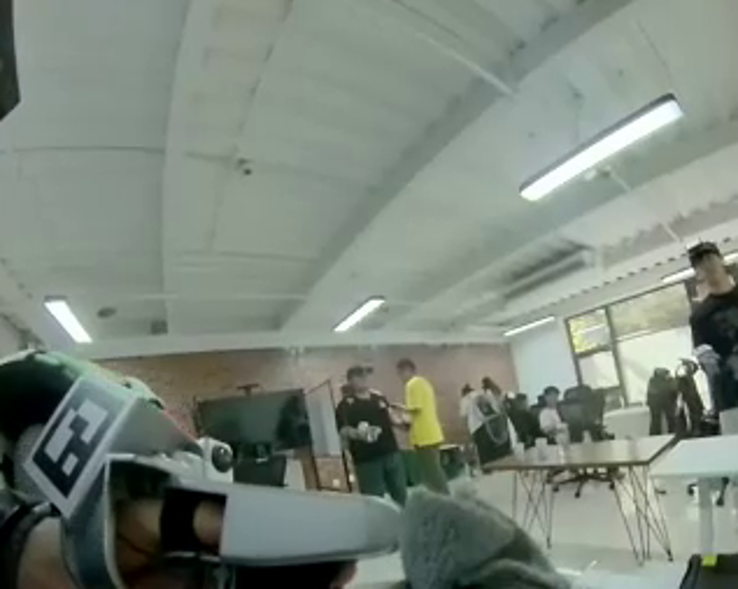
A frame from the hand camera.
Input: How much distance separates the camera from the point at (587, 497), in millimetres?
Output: ~2531 millimetres
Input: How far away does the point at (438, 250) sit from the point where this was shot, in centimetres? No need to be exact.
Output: ~388 centimetres
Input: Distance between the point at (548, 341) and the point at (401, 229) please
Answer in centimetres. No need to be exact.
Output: ~239 centimetres
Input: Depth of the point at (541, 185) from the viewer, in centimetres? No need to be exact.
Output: ~232 centimetres
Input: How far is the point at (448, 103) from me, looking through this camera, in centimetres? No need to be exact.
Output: ~225 centimetres
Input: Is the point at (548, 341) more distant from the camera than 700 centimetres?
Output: nope
